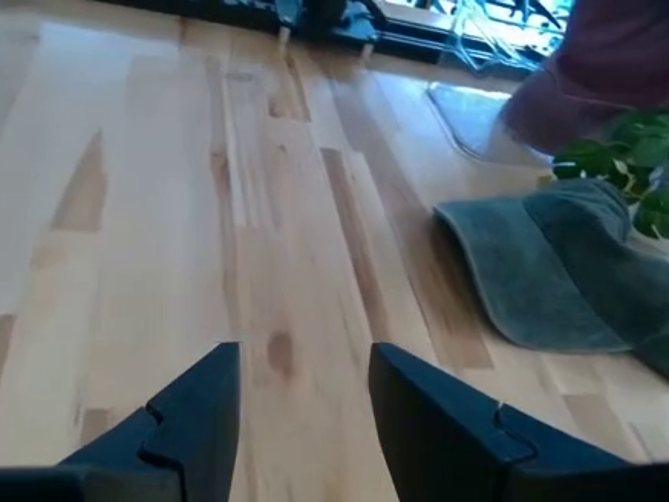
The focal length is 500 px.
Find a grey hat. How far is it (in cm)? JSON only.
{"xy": [582, 296], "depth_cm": 35.9}
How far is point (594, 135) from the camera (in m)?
0.478
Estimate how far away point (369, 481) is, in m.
0.270
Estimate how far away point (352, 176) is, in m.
0.454
